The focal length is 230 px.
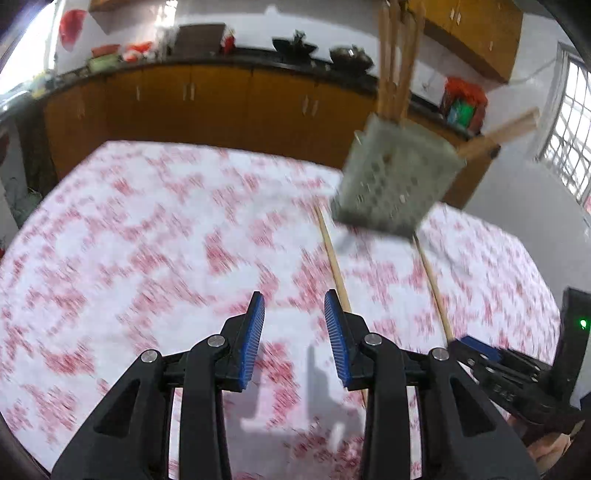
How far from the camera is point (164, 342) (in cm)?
14.1

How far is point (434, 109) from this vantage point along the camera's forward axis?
153.6 centimetres

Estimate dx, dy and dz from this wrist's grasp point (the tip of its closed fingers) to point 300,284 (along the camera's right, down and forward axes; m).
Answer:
(0.006, 0.008, 0.081)

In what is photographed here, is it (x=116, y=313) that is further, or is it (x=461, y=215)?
(x=461, y=215)

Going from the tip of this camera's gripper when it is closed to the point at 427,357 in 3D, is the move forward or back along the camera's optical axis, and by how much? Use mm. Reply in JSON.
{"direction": "back", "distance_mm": 64}

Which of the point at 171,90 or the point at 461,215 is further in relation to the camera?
the point at 171,90

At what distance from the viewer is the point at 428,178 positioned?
23.3 centimetres

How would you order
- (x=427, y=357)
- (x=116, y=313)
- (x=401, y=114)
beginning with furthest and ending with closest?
(x=401, y=114) → (x=116, y=313) → (x=427, y=357)

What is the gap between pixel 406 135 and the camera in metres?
0.195

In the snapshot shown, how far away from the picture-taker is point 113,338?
126mm

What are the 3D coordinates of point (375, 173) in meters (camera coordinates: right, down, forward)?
(0.091, -0.074, 0.236)

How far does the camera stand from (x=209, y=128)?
1.270m

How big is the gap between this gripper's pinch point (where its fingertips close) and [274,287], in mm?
76

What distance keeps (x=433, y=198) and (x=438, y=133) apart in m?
1.442

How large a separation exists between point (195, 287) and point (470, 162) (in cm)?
198.4

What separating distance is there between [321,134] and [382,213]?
1.216m

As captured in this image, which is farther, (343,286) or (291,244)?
(291,244)

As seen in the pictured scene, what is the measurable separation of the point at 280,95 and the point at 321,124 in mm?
311

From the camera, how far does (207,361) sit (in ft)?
0.213

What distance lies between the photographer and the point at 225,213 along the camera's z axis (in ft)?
0.839

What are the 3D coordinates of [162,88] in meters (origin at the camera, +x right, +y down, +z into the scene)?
(-0.844, -0.962, 1.030)

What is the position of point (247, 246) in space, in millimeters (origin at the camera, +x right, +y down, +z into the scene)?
(-49, 7, 230)

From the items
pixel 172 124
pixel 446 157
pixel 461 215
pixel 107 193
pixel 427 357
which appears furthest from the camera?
pixel 172 124

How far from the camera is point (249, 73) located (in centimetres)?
103.5

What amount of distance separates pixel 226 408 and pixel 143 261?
0.151 m

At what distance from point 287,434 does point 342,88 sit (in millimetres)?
1446

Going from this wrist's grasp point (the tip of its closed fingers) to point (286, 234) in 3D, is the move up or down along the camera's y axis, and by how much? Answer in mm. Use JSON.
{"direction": "up", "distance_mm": 41}
